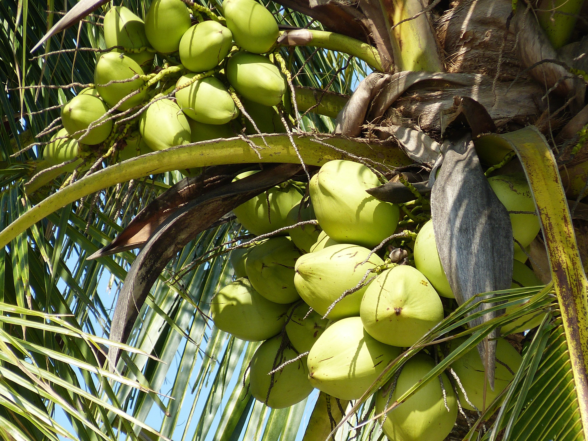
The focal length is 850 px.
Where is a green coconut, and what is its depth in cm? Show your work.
Pixel: (348, 359)
Edge pixels: (310, 380), (380, 341)
Size in the image = √((380 - 310)² + (380 - 341)²) = 80 px
Real size ≈ 19.0 cm
Depth = focal length · real size / size in the image = 850 · 19.0 / 80 = 201.9 cm
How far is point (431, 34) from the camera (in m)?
2.373
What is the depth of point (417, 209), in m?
2.181
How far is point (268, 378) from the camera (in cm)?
245.8
